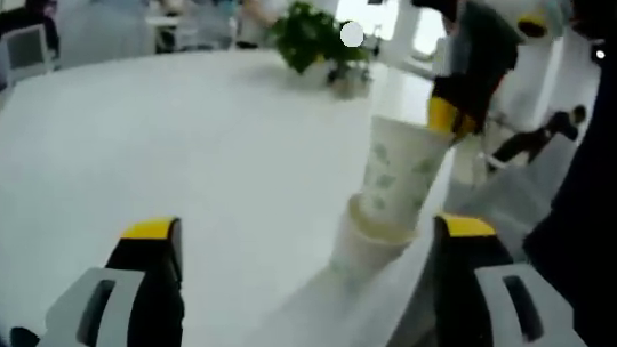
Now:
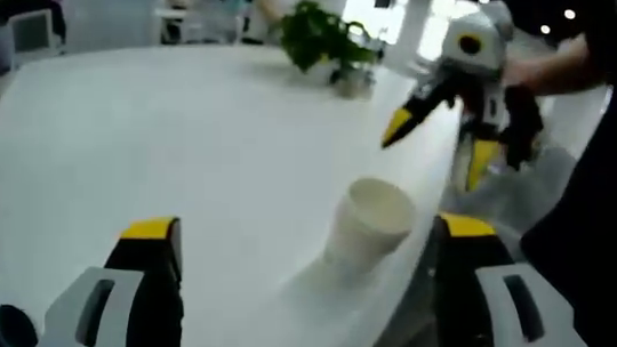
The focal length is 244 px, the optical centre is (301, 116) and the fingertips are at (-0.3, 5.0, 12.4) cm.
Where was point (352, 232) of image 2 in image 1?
[357, 241]
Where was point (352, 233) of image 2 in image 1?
[357, 242]
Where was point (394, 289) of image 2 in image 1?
[402, 291]
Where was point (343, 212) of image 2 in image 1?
[346, 222]
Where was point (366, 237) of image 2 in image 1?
[371, 246]
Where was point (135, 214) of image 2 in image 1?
[136, 219]
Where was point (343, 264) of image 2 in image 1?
[349, 271]
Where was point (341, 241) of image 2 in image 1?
[346, 249]
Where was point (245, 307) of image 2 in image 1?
[251, 317]
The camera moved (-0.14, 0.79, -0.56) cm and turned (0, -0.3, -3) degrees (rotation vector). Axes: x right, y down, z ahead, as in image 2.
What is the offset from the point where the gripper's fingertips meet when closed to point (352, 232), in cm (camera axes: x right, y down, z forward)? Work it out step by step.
Same point in image 1: (357, 241)
Lens distortion: too large to triangulate
Depth ≈ 19.0 cm
Right of the camera ≈ 4.4 cm
Down from the camera ≈ 10.1 cm
From the fingertips = (right, down, depth) − fingertips = (4.4, 10.1, 19.0) − (-0.3, 5.0, 12.4) = (4.7, 5.1, 6.6) cm
Would the fingertips close on that exact spot? no
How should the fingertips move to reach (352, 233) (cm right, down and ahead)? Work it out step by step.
Same point in image 1: (357, 242)
Lens distortion: too large to triangulate
Depth ≈ 19.0 cm
Right of the camera ≈ 4.4 cm
Down from the camera ≈ 10.1 cm
From the fingertips = (right, down, depth) − fingertips = (4.4, 10.1, 19.0) − (-0.3, 5.0, 12.4) = (4.7, 5.1, 6.6) cm
Would the fingertips close on that exact spot? no
